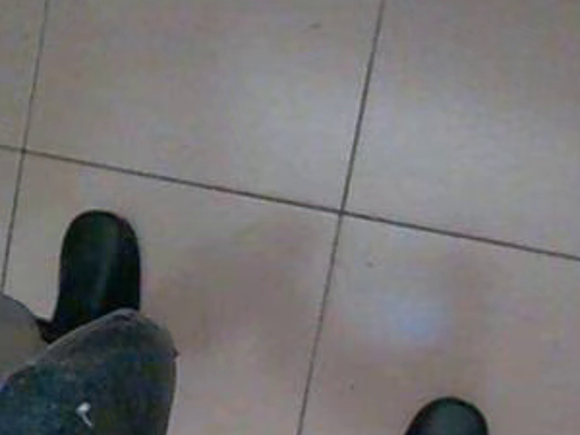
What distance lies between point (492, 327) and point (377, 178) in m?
0.155

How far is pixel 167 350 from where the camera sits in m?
0.099

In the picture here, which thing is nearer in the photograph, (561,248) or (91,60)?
(561,248)

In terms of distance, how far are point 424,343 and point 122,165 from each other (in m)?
0.301

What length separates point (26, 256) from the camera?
0.715 metres

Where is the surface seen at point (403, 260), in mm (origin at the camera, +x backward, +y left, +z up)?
(-645, -95, -36)

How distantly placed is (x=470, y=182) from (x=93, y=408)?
589 mm

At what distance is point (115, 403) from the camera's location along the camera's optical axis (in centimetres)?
7.8

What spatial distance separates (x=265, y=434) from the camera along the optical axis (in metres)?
0.665

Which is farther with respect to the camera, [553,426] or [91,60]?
[91,60]

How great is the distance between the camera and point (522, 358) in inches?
24.47

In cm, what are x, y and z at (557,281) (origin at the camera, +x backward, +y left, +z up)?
(-61.9, -21.8, -5.1)

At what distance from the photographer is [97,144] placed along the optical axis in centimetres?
70.4

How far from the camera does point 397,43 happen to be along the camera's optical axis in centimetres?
65.1

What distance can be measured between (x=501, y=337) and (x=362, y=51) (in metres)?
0.262

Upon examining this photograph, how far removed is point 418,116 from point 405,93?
0.022 metres

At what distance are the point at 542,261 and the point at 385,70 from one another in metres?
0.202

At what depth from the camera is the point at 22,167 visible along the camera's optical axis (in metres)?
0.719

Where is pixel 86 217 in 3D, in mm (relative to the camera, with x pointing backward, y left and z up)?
(-689, 172, -1)

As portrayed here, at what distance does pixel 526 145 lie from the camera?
0.628 metres
